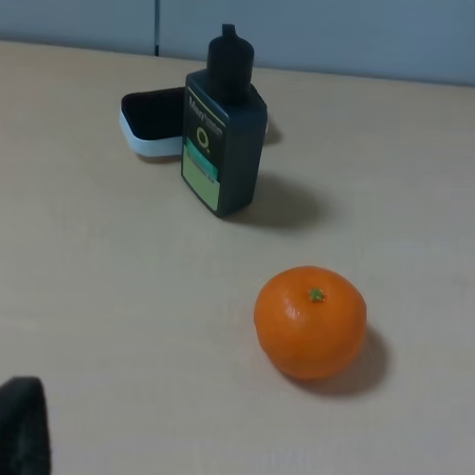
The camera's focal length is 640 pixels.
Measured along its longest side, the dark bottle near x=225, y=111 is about 5.8 inches.
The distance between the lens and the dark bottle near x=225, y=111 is 17.8 inches.
